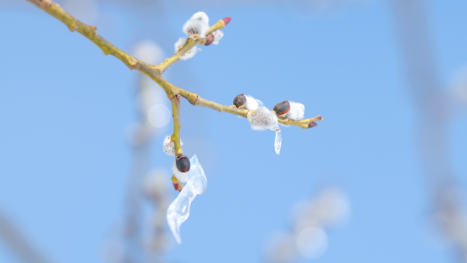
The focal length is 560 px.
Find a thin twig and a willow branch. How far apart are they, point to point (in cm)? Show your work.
Thin twig: at (176, 124), depth ≈ 18.7 cm
Willow branch: at (189, 46), depth ≈ 20.6 cm
Difference in the image plane ≈ 2.9 cm
Depth difference = 20.6 − 18.7 = 1.9 cm
Total distance = √(difference in the image plane² + depth difference²) = √(2.9² + 1.9²) = 3.5 cm
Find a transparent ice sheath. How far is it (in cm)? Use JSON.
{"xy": [186, 197], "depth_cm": 18.5}
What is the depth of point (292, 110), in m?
0.204
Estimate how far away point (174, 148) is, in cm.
19.7
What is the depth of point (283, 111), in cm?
20.1
